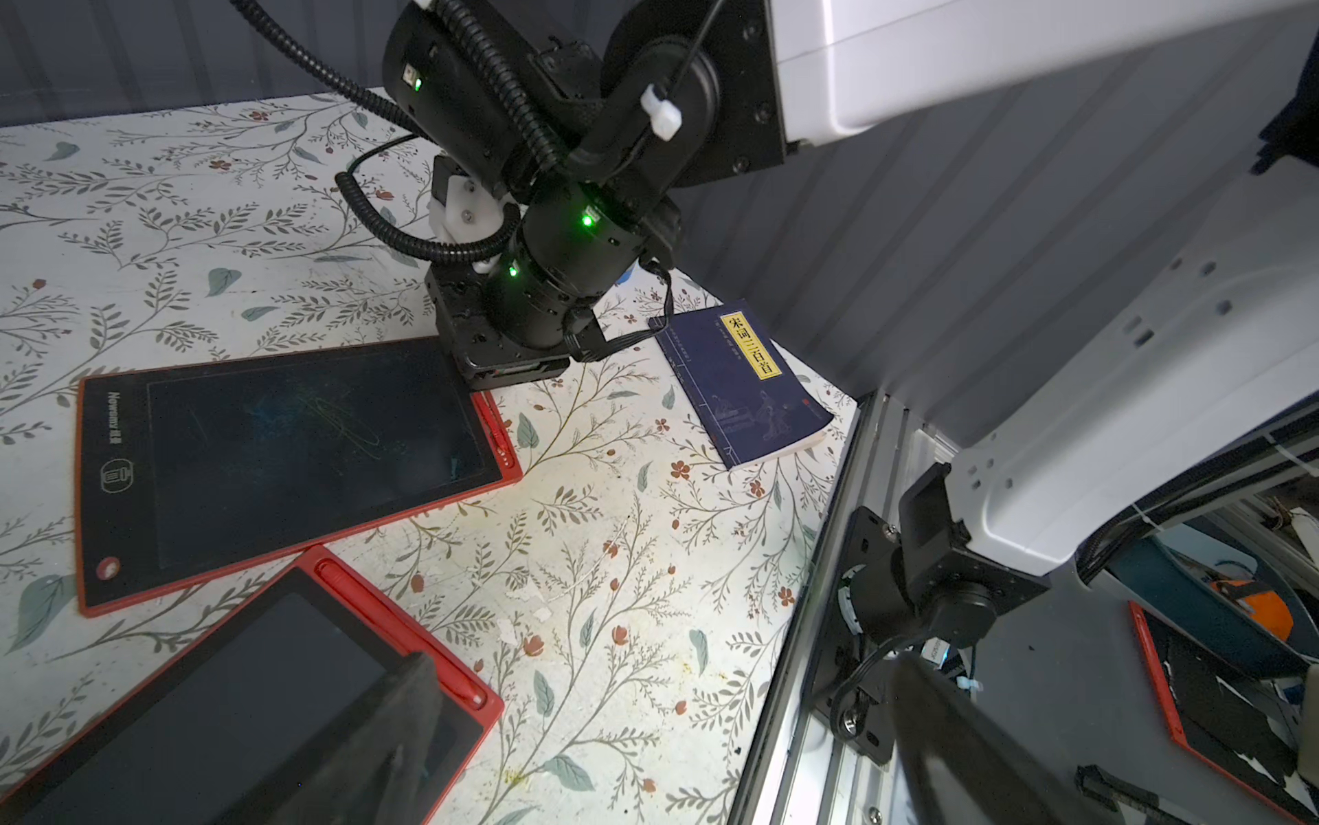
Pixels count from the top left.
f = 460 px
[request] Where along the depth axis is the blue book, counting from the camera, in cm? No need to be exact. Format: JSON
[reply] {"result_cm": 47}
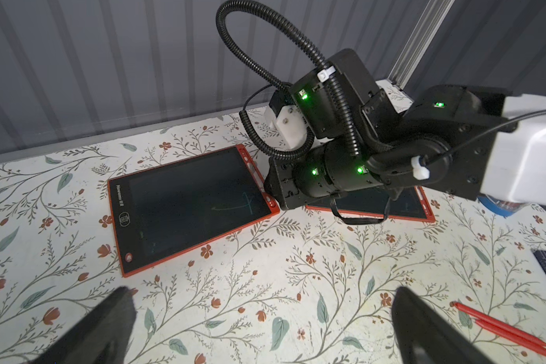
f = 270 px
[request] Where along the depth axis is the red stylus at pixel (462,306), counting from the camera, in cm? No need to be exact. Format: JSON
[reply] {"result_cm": 35}
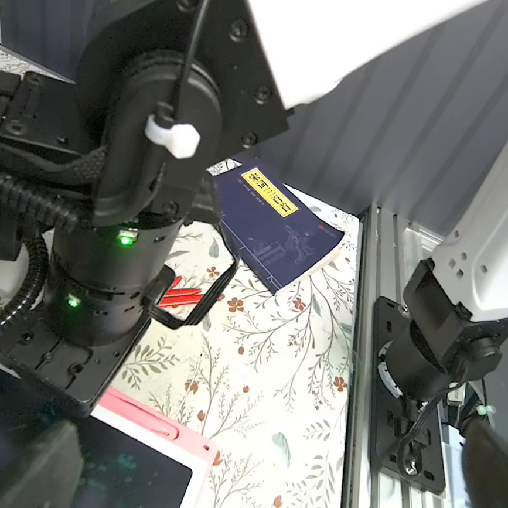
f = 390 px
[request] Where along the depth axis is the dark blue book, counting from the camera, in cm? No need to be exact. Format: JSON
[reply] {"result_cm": 50}
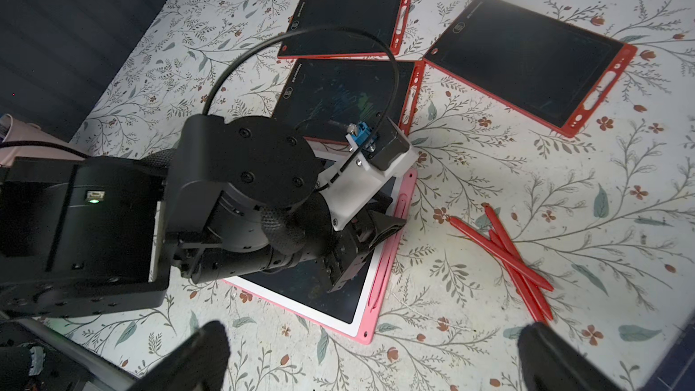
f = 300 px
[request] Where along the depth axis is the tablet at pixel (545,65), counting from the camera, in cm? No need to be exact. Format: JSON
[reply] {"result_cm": 38}
